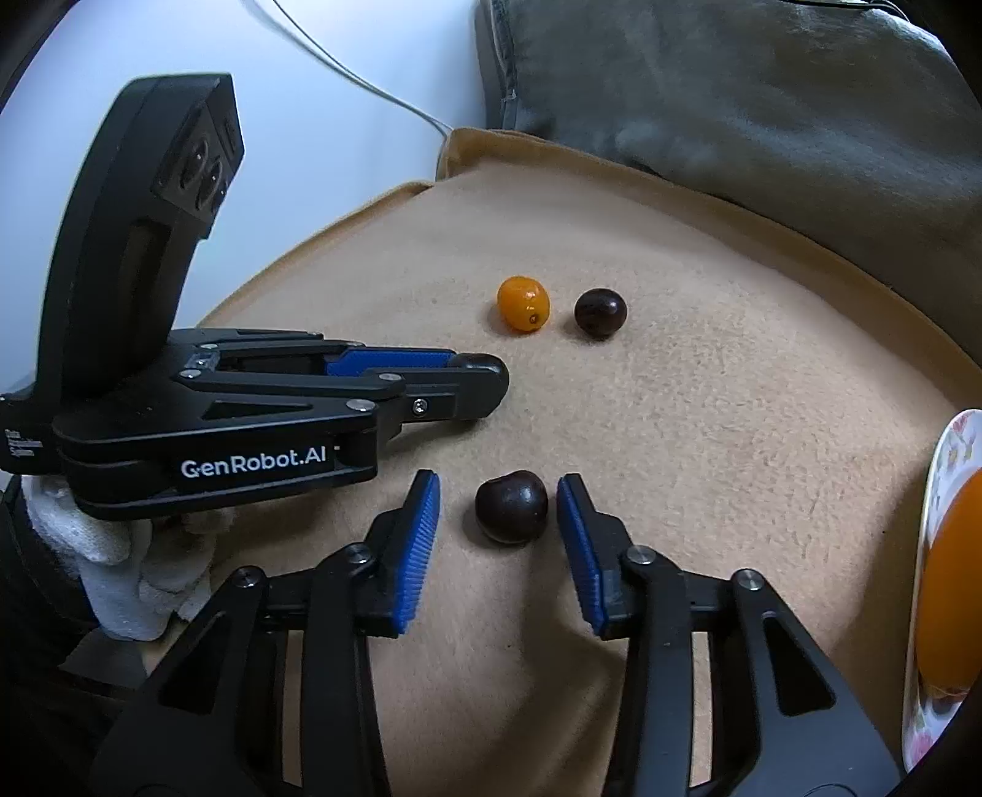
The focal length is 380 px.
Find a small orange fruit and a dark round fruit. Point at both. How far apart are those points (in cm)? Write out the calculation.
Small orange fruit: pixel (523, 300), depth ≈ 16.8 cm
Dark round fruit: pixel (513, 502), depth ≈ 11.4 cm
Offset across the image ≈ 7.5 cm
Depth offset = 16.8 - 11.4 = 5.4 cm
Total distance = √(offset across the image² + depth offset²) = √(7.5² + 5.4²) = 9.2 cm
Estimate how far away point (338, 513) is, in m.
0.14
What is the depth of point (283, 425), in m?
0.07
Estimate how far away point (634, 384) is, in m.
0.15
